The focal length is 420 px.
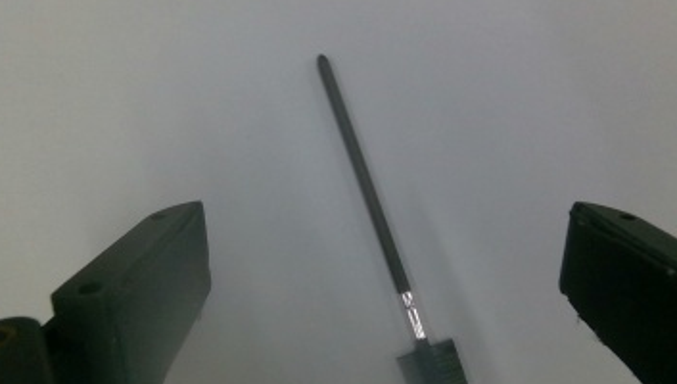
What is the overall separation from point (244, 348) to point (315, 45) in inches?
5.62

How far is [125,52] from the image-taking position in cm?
20.5

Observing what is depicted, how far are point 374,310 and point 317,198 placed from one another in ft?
0.181

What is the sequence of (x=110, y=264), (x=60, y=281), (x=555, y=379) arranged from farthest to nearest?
1. (x=60, y=281)
2. (x=555, y=379)
3. (x=110, y=264)

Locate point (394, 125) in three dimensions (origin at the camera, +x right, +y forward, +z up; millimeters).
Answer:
(26, 191, 30)

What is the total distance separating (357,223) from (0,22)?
205mm

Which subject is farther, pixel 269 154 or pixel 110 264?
pixel 269 154

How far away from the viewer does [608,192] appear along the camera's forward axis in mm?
180

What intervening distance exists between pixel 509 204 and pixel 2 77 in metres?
0.250

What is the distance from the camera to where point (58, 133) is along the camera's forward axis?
0.202m

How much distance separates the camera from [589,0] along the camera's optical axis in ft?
0.628

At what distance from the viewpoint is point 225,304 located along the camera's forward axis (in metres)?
0.187

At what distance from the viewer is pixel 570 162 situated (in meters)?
0.183

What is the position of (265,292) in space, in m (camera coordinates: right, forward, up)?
(-0.032, 0.186, -0.045)

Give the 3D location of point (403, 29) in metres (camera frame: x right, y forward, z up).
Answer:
(0.031, 0.196, 0.077)

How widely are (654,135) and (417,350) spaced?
0.468 feet

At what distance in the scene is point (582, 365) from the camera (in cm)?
17.2

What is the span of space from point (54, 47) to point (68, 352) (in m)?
0.200

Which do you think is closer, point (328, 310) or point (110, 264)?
point (110, 264)

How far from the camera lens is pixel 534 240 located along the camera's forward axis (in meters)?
0.180

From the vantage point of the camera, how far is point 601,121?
0.604ft

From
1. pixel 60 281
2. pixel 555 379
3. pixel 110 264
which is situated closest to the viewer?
pixel 110 264
